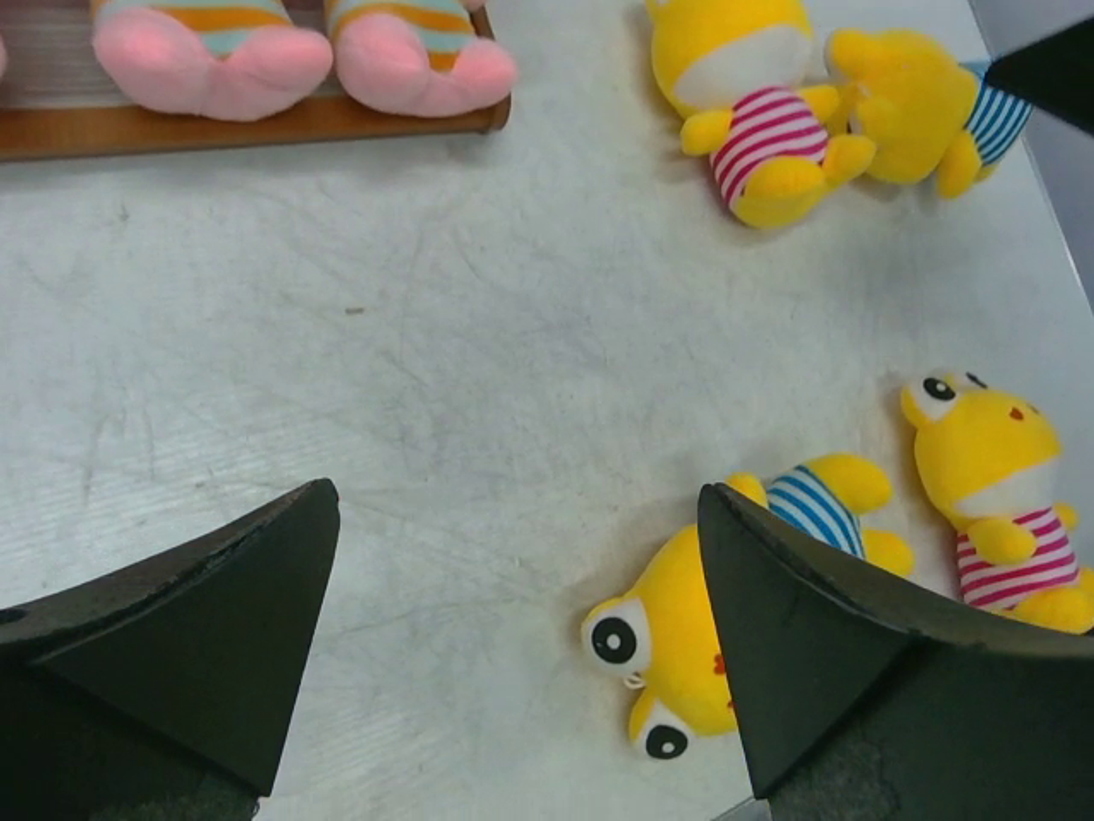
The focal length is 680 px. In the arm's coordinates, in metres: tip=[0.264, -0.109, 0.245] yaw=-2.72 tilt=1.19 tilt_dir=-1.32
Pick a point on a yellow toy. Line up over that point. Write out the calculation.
Yellow toy: at (730, 59)
Spot straight below the gripper: (368, 554)
Gap right in the picture ≈ 0.194 m
Gap up in the picture ≈ 0.322 m
Picture right, in the arm's axes = (cos(yaw), sin(yaw)) = (cos(-2.72), sin(-2.72)) = (-0.912, -0.409)
Picture up, in the arm's axes = (-sin(yaw), cos(yaw)) = (0.409, -0.912)
Move = gap right × picture right + gap up × picture up = 0.194 × (-0.912, -0.409) + 0.322 × (0.409, -0.912) = (-0.045, -0.373) m
New position = tip + move = (0.264, -0.109) + (-0.045, -0.373) = (0.219, -0.482) m
Distance to move = √((-0.045)² + (-0.373)²) = 0.376 m
Lined up already (within 0.02 m)? 0.376 ≥ 0.02, so no
